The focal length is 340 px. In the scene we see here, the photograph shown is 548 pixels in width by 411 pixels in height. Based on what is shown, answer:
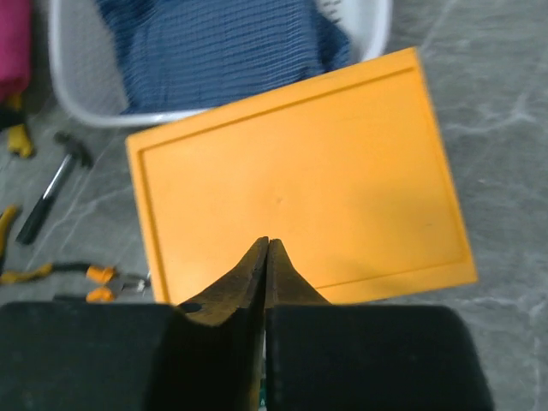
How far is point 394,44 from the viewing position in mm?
374

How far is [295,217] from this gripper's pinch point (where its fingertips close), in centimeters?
9.6

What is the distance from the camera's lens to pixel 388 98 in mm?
230

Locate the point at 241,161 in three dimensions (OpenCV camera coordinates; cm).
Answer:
(-3.0, -3.2, 25.3)

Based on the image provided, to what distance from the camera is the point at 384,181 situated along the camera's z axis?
23.1 centimetres

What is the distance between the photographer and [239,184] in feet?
0.829

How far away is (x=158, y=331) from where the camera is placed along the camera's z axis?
0.106ft

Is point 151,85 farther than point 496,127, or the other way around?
point 151,85

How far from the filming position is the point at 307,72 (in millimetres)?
325

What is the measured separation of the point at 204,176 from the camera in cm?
25.9

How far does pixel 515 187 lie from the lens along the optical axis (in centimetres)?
34.1

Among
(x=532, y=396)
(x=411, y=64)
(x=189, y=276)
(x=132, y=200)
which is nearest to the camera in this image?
(x=411, y=64)

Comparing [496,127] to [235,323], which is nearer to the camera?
[235,323]

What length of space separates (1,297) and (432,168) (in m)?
0.585

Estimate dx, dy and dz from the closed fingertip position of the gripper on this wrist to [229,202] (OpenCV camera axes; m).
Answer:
(-0.034, -0.019, 0.105)

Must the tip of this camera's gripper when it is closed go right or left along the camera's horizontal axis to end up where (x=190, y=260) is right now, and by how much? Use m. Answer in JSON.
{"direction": "left", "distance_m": 0.064}

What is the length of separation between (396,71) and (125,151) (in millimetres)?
357

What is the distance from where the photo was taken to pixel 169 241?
262 mm

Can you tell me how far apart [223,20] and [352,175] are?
0.803 ft

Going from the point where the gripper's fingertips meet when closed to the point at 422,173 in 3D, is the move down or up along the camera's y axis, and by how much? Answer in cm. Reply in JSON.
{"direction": "up", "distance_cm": 3.9}

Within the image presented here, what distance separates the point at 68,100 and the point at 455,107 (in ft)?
1.372

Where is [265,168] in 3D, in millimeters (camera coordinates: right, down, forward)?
(-12, -26, 249)

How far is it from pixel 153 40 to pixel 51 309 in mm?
424

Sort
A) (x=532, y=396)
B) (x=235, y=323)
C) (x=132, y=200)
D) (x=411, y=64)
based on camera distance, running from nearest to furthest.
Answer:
(x=235, y=323) → (x=411, y=64) → (x=532, y=396) → (x=132, y=200)

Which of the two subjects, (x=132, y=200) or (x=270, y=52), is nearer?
(x=270, y=52)

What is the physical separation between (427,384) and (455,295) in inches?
14.60

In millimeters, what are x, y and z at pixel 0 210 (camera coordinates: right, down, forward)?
(-408, 9, 484)
